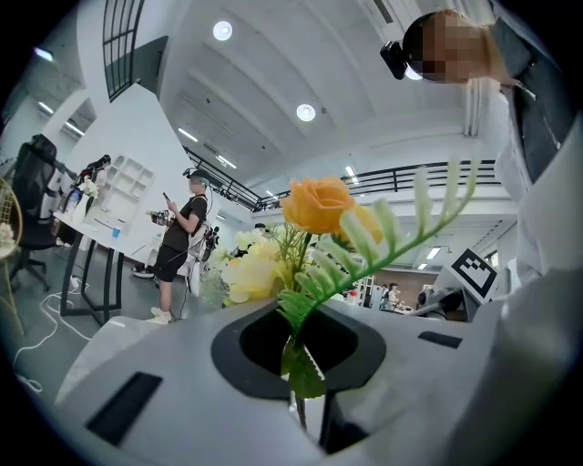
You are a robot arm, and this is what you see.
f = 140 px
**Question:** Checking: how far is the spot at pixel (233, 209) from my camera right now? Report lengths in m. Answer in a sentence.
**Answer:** From the look of it, the spot at pixel (233, 209) is 5.21 m from the camera.

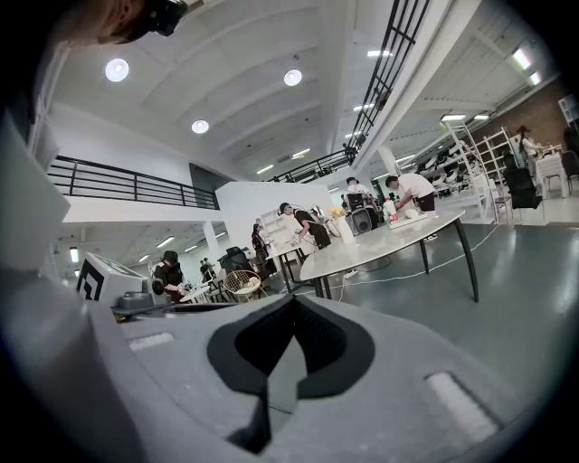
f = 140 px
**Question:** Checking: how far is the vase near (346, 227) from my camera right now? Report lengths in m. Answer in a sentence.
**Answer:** From the look of it, the vase near (346, 227) is 1.13 m from the camera.

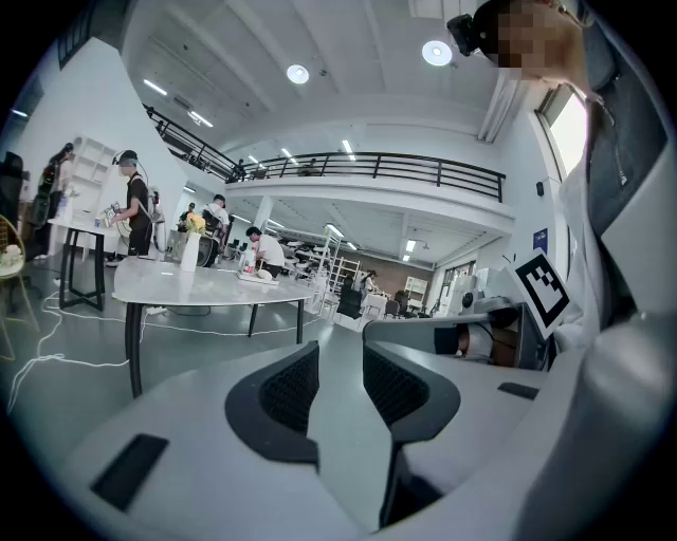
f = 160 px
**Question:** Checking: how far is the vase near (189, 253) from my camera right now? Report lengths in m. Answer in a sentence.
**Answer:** From the look of it, the vase near (189, 253) is 0.76 m from the camera.

